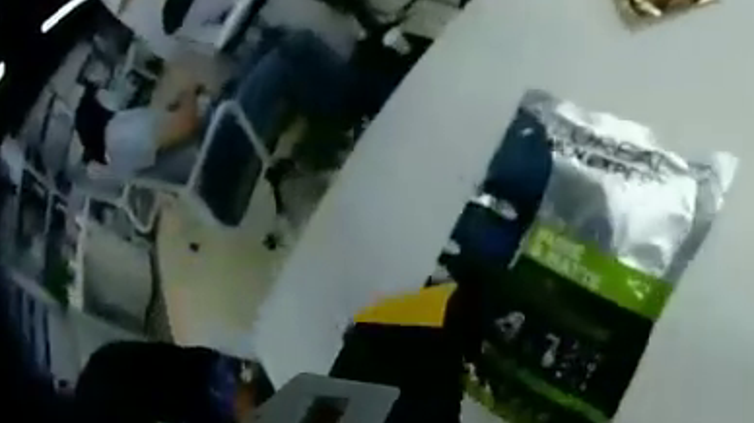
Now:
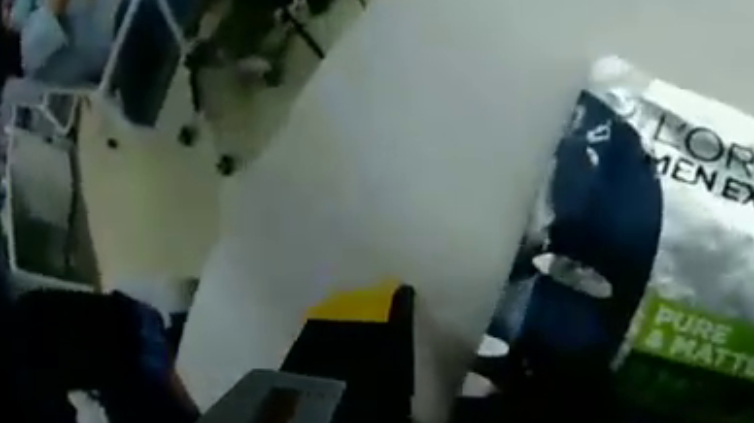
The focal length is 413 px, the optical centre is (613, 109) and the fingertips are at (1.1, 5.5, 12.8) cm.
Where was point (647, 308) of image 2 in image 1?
[533, 229]
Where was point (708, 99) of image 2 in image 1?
[589, 110]
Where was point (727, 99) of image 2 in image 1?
[597, 109]
